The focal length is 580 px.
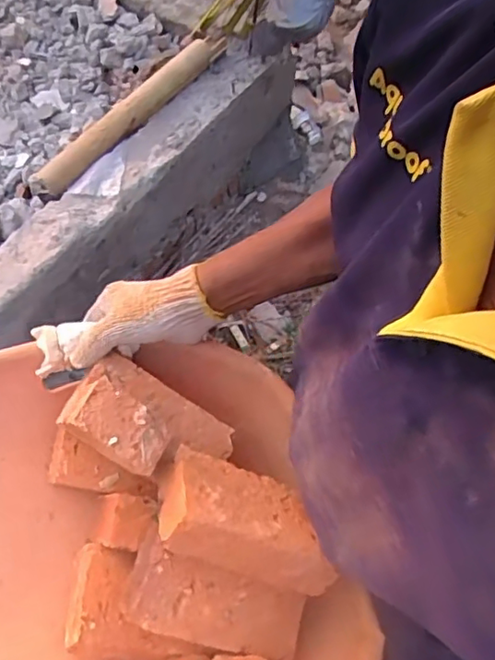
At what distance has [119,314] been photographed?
0.505 metres

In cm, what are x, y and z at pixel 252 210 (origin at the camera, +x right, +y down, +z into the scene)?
(1.2, -32.7, 157.6)

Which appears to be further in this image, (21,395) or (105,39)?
(105,39)

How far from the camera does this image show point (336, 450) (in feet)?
1.227

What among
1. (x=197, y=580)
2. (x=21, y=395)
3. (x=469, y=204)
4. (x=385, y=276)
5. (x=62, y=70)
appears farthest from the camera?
(x=62, y=70)

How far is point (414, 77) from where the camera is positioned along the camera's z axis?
0.259 metres

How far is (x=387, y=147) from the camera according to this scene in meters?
0.267

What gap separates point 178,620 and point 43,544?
6.26 inches

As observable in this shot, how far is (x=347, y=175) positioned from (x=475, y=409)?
0.499ft

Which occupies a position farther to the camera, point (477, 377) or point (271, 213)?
point (271, 213)

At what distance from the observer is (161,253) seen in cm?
144.6

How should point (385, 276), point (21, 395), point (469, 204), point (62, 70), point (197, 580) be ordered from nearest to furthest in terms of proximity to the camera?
point (469, 204) → point (385, 276) → point (197, 580) → point (21, 395) → point (62, 70)

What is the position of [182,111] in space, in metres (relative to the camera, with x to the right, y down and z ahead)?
(-0.144, -0.490, 1.268)

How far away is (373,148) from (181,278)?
25.3 centimetres

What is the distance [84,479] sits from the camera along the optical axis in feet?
1.770

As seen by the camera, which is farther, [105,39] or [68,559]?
[105,39]

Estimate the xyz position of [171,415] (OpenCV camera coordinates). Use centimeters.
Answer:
(-7.0, 7.8, 54.1)

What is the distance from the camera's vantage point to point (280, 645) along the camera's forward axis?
0.525 metres

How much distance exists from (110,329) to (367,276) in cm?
27.7

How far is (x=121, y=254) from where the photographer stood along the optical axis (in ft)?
4.404

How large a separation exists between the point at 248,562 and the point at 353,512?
15.2 cm

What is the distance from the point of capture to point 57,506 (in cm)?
57.0

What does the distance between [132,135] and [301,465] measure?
979mm
